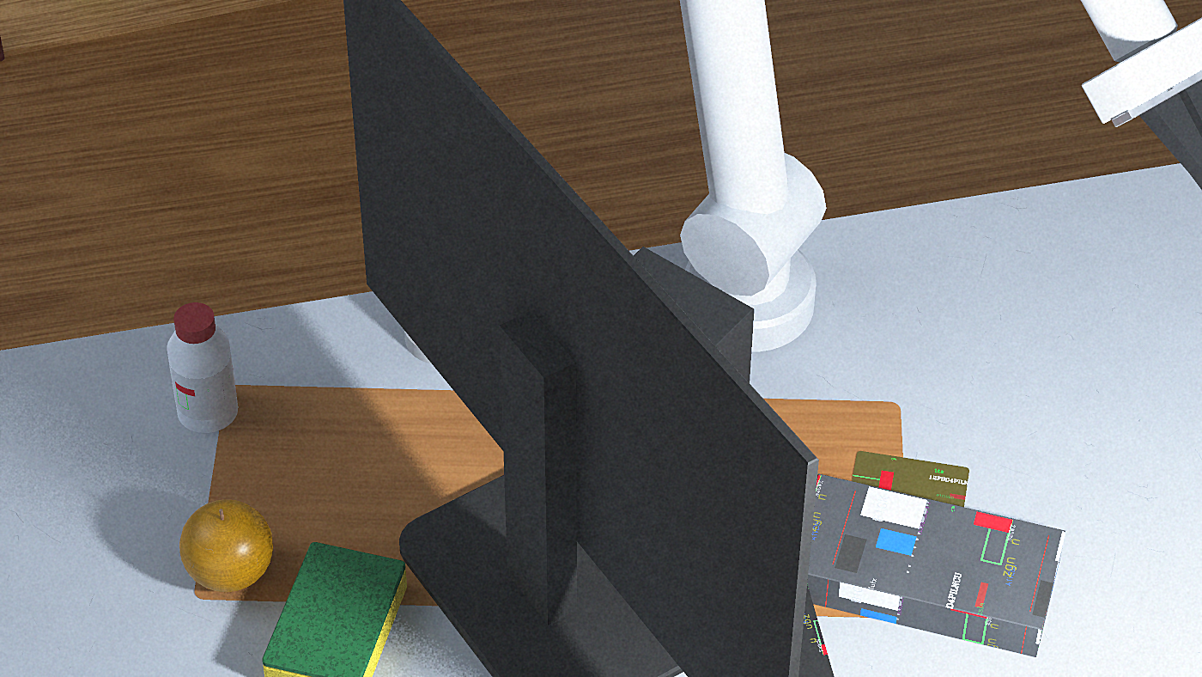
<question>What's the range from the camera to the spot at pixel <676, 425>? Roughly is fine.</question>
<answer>1.8 m</answer>
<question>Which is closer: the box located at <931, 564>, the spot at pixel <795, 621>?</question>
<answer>The spot at pixel <795, 621></answer>
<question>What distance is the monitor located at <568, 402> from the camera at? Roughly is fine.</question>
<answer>1.9 m</answer>
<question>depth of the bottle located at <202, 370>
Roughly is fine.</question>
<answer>2.2 m</answer>
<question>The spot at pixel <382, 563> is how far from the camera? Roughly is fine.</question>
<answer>2.1 m</answer>
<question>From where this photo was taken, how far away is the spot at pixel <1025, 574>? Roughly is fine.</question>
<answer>2.1 m</answer>
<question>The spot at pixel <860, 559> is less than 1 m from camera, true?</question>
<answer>No</answer>
